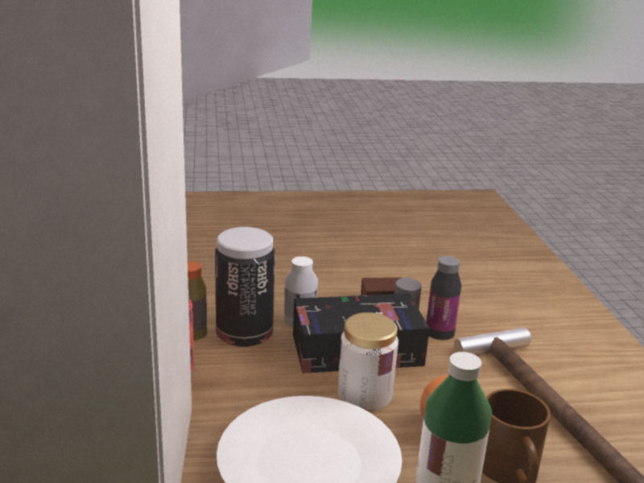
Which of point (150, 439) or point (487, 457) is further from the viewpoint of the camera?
point (487, 457)

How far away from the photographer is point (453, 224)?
1499 mm

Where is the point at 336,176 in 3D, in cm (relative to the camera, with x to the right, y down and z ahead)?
(6.6, -30.3, 355.1)

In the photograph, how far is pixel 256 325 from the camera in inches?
41.33

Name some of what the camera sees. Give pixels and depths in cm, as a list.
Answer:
- jar [245,286]: 101.8 cm

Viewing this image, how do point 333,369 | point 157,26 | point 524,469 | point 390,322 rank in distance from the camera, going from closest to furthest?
point 157,26 < point 524,469 < point 390,322 < point 333,369

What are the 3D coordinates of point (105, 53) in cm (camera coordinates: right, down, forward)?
(-14.6, -12.6, 51.1)

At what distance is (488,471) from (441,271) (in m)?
0.311

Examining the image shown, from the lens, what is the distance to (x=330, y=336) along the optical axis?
0.996 metres

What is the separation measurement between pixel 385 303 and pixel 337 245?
32.8 cm

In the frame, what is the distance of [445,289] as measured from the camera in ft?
3.517

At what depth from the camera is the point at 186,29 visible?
14.797 feet

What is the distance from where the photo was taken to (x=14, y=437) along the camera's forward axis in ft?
2.096

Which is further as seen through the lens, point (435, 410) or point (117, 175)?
point (435, 410)

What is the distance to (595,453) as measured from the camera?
87.2 cm

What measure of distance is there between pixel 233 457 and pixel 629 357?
59.8 cm

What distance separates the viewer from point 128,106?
52.7cm

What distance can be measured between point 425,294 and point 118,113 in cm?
78.8
